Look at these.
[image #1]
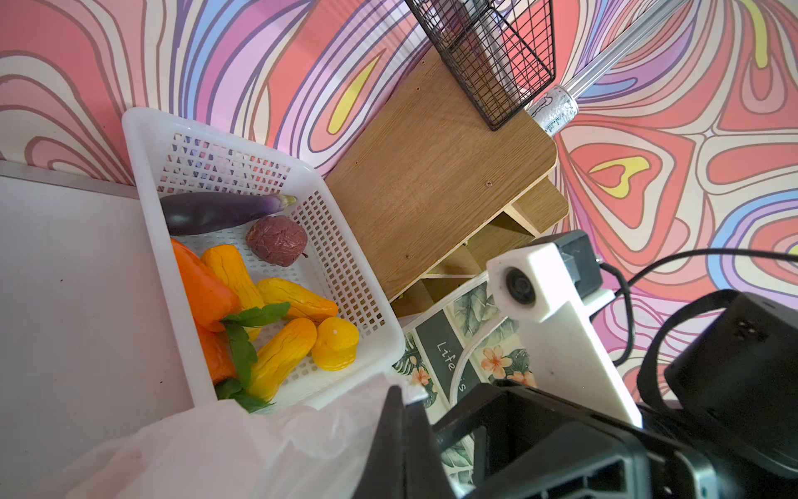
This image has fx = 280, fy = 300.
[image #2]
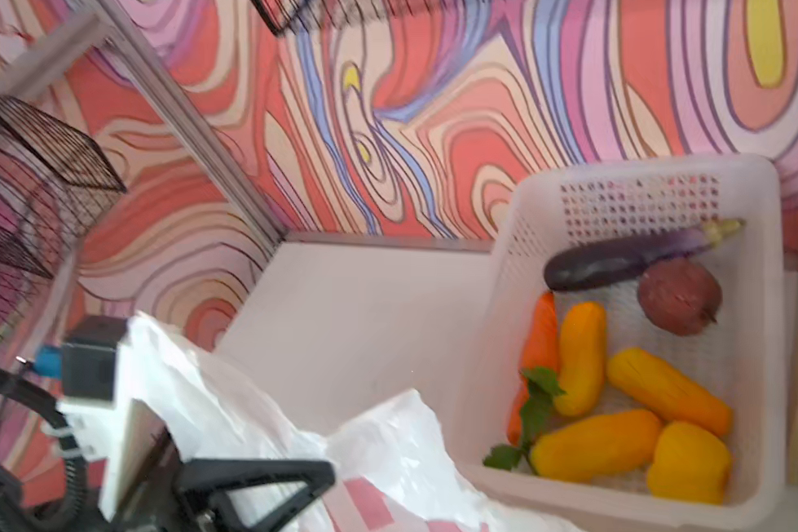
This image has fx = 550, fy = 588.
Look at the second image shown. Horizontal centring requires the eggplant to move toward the left.
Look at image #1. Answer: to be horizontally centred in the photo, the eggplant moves right.
